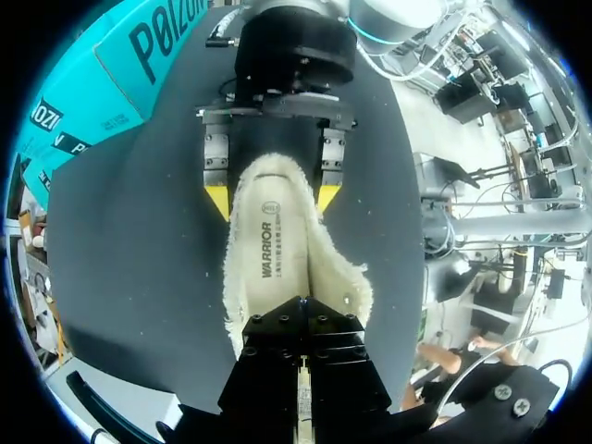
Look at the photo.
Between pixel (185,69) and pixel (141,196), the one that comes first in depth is pixel (141,196).
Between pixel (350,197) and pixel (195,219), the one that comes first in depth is pixel (195,219).
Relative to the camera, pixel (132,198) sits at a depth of 0.186 meters.
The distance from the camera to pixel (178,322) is 0.174 meters.
